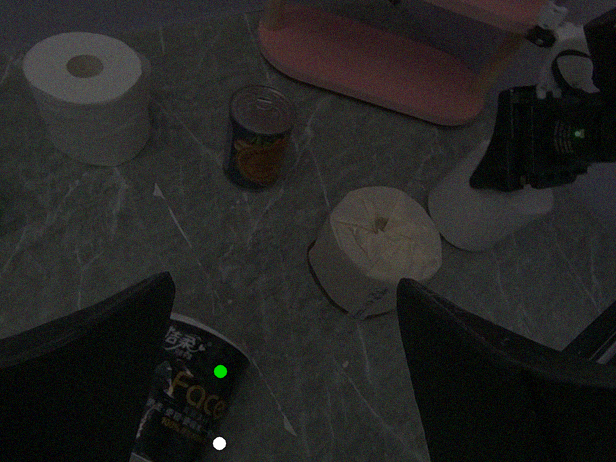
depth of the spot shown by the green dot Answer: Roughly 31.3 centimetres.
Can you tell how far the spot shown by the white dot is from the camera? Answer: Roughly 36.4 centimetres.
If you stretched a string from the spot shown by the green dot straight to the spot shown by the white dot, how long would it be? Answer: Roughly 10.1 centimetres.
